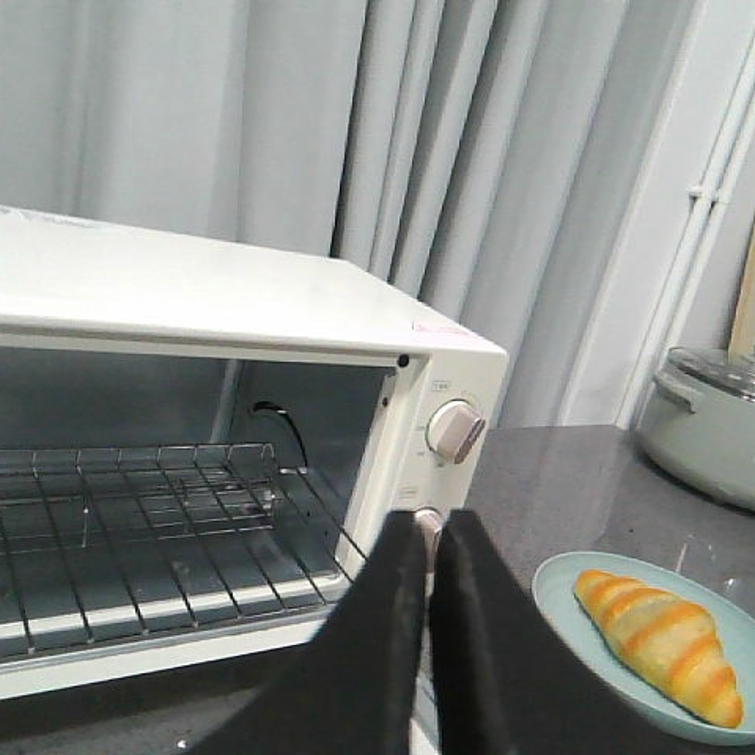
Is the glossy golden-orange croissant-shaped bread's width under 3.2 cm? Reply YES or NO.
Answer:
NO.
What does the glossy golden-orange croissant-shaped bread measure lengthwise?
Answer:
14.0 cm.
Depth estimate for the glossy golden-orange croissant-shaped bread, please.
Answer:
53.8 cm.
